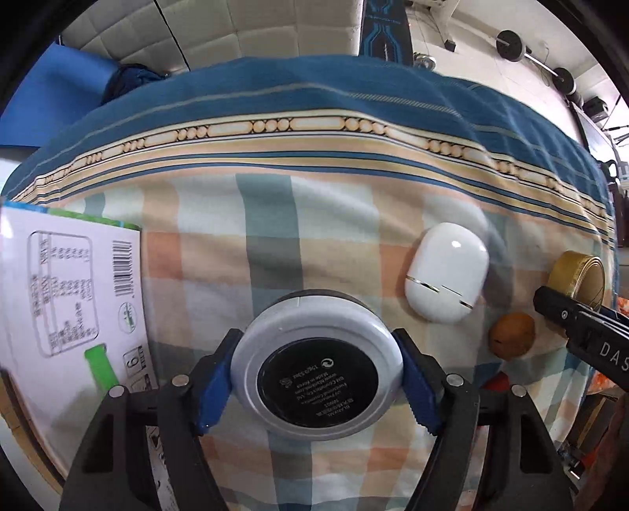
**In three-dimensional space, how far apart are pixel x=329, y=155 and pixel x=238, y=378?**
11.2 cm

**From this vantage point, how far off is pixel x=238, y=378?**
8.7 cm

**Camera-to-pixel x=466, y=162 range?**
10.6 cm

**Along the viewing direction, how far away is pixel x=133, y=184?**
11.2 cm

